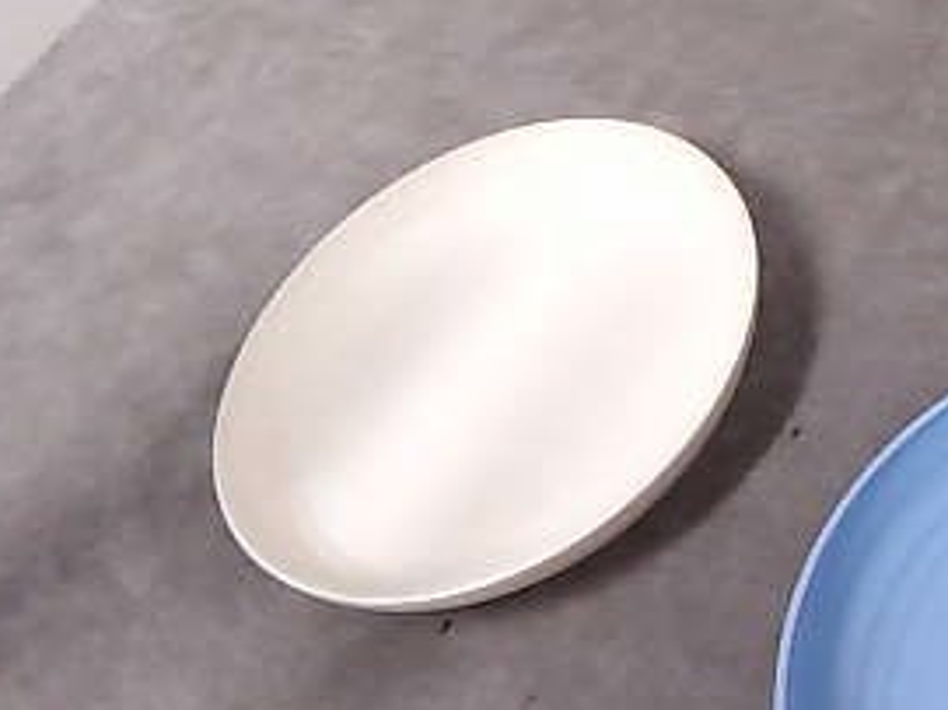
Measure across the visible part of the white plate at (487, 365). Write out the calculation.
Physical size: about 19.6 cm
Edge pixels: (250, 555), (731, 182)
Size in pixels = sqrt((731 - 250)^2 + (555 - 182)^2) = 609 px
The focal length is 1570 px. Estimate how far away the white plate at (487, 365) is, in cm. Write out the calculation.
Depth = focal length * physical size / size in pixels = 1570 * 19.6 / 609 = 50.5 cm
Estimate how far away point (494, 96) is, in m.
0.645
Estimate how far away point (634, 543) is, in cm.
46.9
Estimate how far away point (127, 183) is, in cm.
73.0
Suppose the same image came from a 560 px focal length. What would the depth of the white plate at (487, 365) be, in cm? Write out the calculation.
Depth = focal length * physical size / size in pixels = 560 * 19.6 / 609 = 18.0 cm
